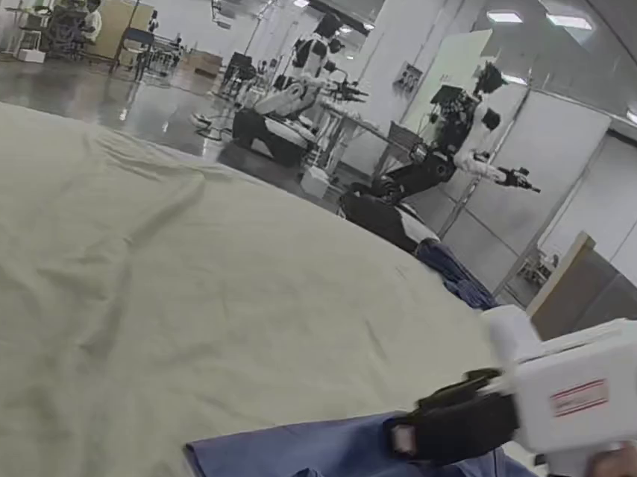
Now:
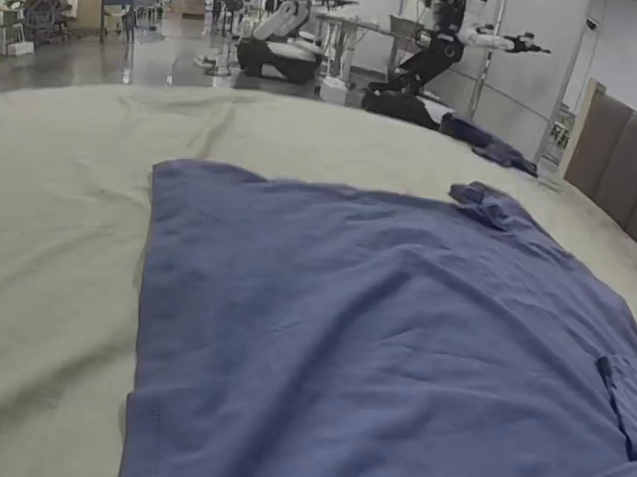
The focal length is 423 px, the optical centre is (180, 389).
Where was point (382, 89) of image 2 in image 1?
[363, 191]
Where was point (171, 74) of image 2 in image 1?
[167, 122]
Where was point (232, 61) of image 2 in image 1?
[226, 127]
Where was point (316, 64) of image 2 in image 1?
[306, 151]
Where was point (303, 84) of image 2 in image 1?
[288, 168]
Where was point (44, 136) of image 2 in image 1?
out of view
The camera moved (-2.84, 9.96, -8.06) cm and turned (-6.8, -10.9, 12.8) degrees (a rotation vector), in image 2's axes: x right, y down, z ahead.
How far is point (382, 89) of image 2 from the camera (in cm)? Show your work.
In image 1: (363, 191)
Lens distortion: too large to triangulate
Depth by eye ≈ 205.1 cm
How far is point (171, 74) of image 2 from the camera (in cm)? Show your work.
In image 1: (167, 122)
Lens distortion: too large to triangulate
Depth by eye ≈ 326.6 cm
